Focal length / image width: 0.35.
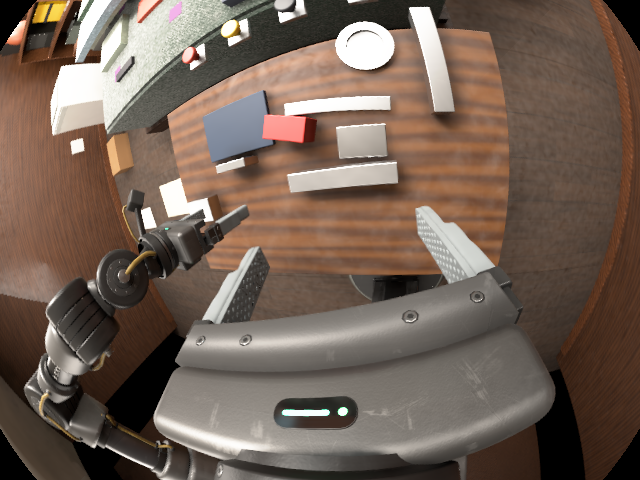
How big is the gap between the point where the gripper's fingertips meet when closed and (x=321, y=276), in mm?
1360

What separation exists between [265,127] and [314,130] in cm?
9.1

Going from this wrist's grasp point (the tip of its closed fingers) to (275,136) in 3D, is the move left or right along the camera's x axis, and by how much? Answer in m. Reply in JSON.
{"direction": "left", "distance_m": 0.090}

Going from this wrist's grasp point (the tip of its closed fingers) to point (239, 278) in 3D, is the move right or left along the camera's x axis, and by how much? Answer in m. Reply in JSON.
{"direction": "left", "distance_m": 0.060}

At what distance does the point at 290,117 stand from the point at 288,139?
3.9 centimetres

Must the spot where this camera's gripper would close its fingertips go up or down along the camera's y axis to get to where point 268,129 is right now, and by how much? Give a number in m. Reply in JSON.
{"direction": "up", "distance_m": 0.195}

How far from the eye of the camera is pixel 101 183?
1.732 m

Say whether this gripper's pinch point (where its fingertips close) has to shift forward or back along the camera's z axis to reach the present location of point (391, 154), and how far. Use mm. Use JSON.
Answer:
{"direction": "forward", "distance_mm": 217}

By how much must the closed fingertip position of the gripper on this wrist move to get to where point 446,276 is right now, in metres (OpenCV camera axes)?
(0.052, 0.019, -0.051)

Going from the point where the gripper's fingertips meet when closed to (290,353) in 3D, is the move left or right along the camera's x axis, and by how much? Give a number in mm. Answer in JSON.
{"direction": "left", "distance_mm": 21}

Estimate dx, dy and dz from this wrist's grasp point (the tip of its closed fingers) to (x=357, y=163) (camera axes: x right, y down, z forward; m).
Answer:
(0.056, -0.140, 0.238)

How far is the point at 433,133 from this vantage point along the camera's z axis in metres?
0.328

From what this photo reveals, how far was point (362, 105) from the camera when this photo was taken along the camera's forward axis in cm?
33.7

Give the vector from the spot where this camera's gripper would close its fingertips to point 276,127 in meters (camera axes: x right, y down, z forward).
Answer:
(-0.088, -0.195, 0.198)

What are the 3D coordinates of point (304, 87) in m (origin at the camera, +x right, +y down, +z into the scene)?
(-0.030, -0.290, 0.357)

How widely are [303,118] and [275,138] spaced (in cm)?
6.3

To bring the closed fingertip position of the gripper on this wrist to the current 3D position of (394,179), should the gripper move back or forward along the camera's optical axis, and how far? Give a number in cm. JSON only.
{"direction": "forward", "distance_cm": 19.7}

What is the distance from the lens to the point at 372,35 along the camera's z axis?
275 mm

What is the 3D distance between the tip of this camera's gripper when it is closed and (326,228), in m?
0.323

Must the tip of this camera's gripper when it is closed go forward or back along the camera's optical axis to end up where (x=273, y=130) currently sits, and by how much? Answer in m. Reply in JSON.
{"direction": "forward", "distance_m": 0.202}
